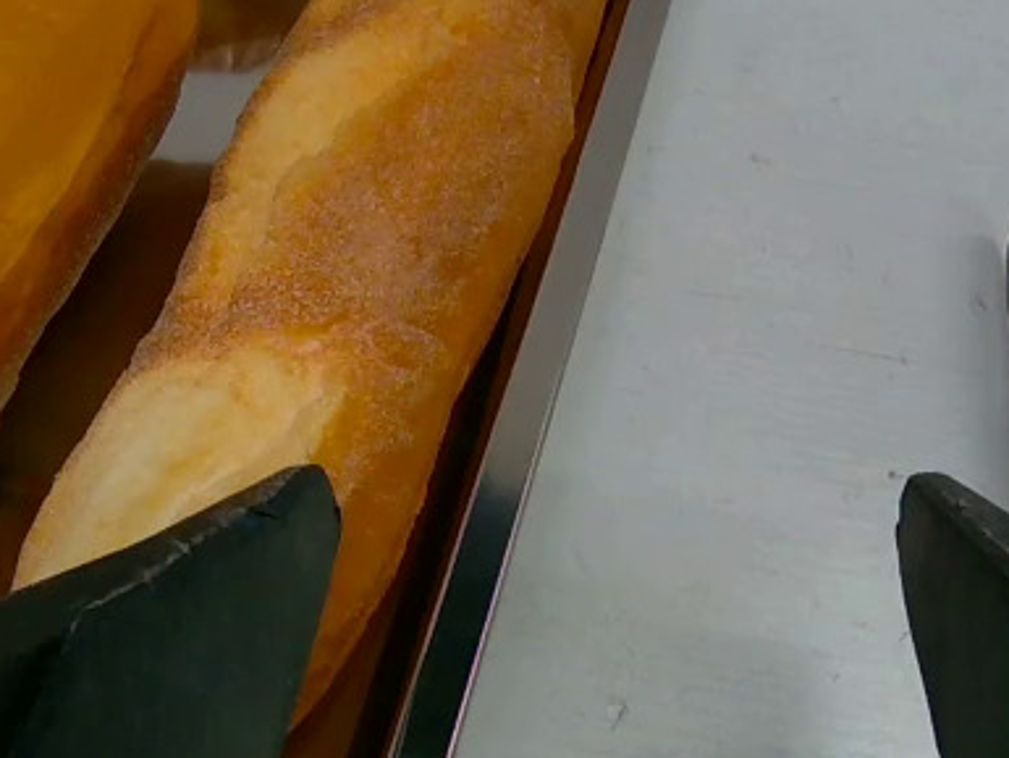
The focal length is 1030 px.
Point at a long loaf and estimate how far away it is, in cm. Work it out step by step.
Location: (386, 179)
Edges: (237, 132), (514, 274)
Size in pixels = √((514 - 237)² + (274 - 132)²) = 311 px
Actual size ≈ 5.9 cm
Depth = focal length · actual size / size in pixels = 1030 · 5.9 / 311 = 19.5 cm
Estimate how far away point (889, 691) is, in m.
0.193
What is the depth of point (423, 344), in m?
0.185
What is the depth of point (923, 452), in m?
0.219
